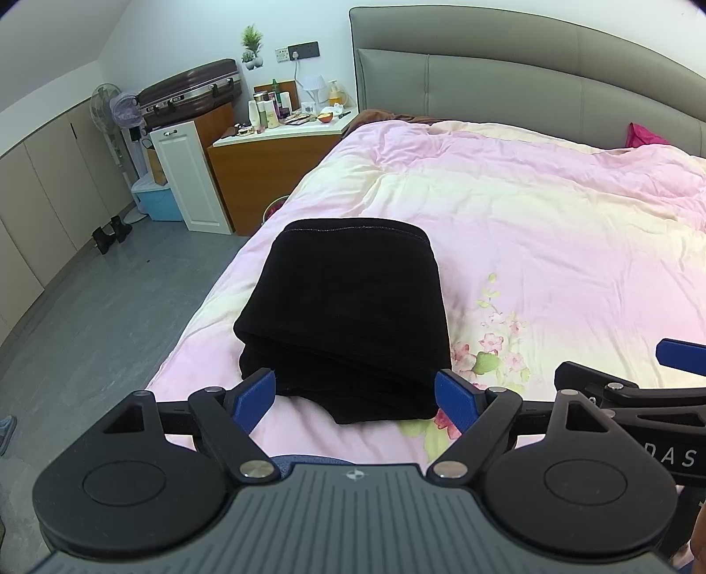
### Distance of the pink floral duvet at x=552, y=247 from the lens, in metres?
About 0.492 m.

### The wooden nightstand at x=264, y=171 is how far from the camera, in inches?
The wooden nightstand at x=264, y=171 sits about 58.7 in away.

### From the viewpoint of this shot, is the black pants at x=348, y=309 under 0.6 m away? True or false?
True

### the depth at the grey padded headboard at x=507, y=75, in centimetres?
It's 93.2 cm away.

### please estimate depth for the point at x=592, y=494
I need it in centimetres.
4.0 cm.

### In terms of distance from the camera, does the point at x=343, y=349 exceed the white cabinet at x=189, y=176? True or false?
False

